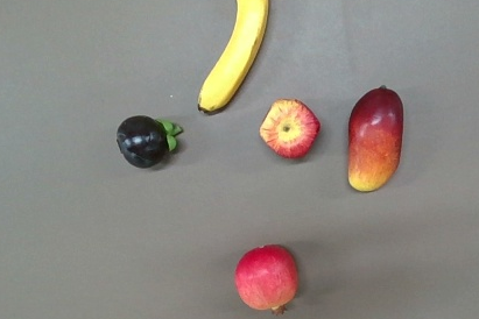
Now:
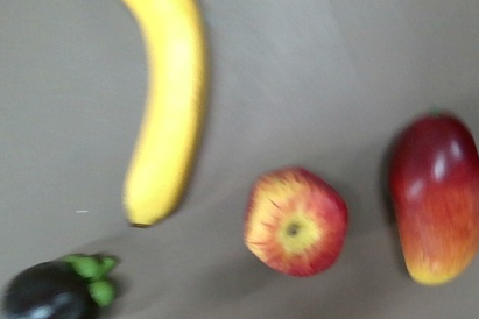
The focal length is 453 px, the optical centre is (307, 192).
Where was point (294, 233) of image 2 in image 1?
[286, 129]
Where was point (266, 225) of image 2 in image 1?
[272, 119]
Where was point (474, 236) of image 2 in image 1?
[389, 164]
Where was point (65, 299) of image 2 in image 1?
[152, 137]
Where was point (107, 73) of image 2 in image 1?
[209, 22]
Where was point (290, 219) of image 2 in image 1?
[286, 120]
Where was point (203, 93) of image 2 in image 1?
[258, 44]
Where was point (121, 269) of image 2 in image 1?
[184, 136]
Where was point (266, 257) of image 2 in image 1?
[268, 139]
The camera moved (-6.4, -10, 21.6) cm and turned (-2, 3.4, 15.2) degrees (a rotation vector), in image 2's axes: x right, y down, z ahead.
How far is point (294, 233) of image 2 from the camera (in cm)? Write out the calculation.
In image 1: (286, 129)
Lens distortion: small
Without the rotation = (286, 129) rotated by (2, -3.4, -15.2) degrees = (241, 124)
Shift in y = 124 - 233 = -109 px
Pixels from centre = 124 - 192 = -68 px
Depth = (focal length * move down - pixels from centre * move ahead) / shift = (453 * (-10) - (-68) * 21.6) / (-109) = (-4530 - (-1468.8)) / (-109) = -3061.2 / (-109) = 28.1 cm
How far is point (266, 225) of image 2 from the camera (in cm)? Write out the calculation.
In image 1: (272, 119)
Lens distortion: small
Without the rotation = (272, 119) rotated by (2, -3.4, -15.2) degrees = (225, 118)
Shift in y = 118 - 225 = -107 px
Pixels from centre = 118 - 192 = -74 px
Depth = (focal length * move down - pixels from centre * move ahead) / shift = (453 * (-10) - (-74) * 21.6) / (-107) = (-4530 - (-1598.4)) / (-107) = -2931.6 / (-107) = 27.4 cm
